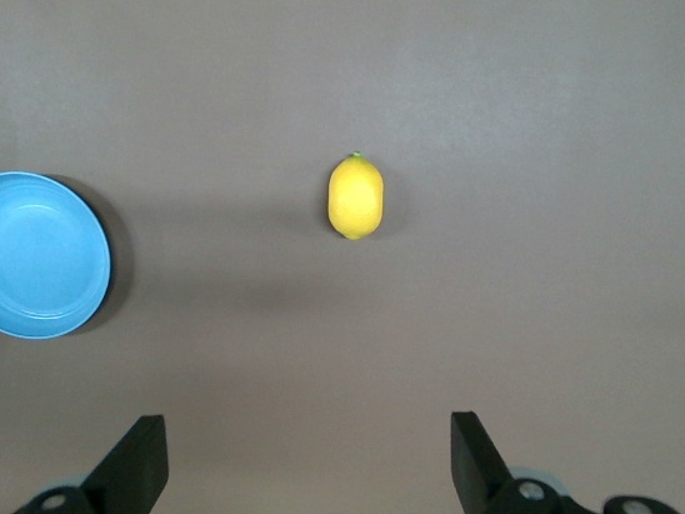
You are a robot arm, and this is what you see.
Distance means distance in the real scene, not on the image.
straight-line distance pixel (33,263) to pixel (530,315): 0.584 metres.
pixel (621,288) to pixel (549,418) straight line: 0.175 metres.
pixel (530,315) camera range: 0.557 metres.
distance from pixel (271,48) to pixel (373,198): 0.201 metres.
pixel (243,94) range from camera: 0.525 metres.
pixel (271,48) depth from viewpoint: 0.515 metres.
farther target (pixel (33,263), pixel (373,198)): Pixel (33,263).
